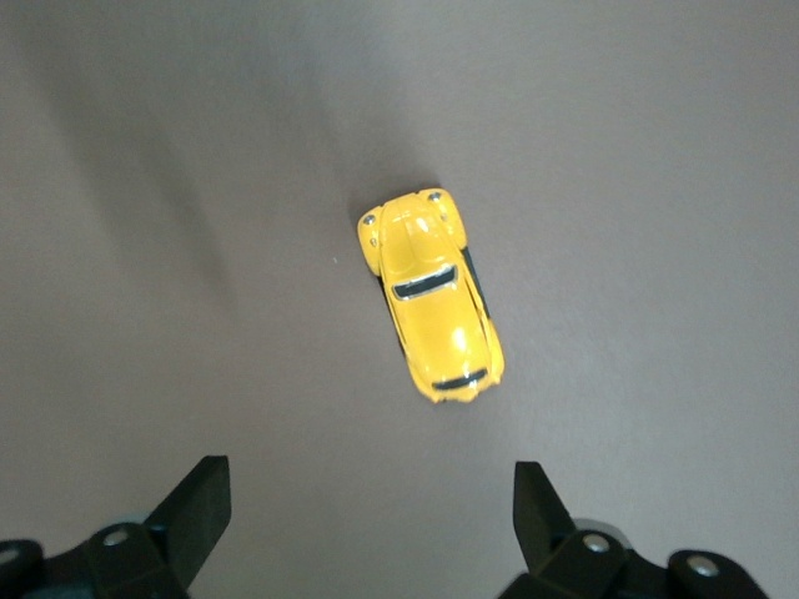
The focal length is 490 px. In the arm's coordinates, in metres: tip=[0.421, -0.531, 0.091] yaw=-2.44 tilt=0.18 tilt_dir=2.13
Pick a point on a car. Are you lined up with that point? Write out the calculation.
Car: pixel (412, 237)
Spot straight below the gripper: (388, 375)
Gap right in the picture ≈ 0.014 m
Gap up in the picture ≈ 0.077 m
Picture right, in the arm's axes = (cos(yaw), sin(yaw)) = (cos(-2.44), sin(-2.44)) = (-0.764, -0.645)
Picture up, in the arm's axes = (-sin(yaw), cos(yaw)) = (0.645, -0.764)
Move = gap right × picture right + gap up × picture up = 0.014 × (-0.764, -0.645) + 0.077 × (0.645, -0.764) = (0.039, -0.068) m
New position = tip + move = (0.421, -0.531) + (0.039, -0.068) = (0.460, -0.599) m
Distance to move = √(0.039² + (-0.068)²) = 0.078 m
Lined up (within 0.02 m)? 0.078 ≥ 0.02, so no
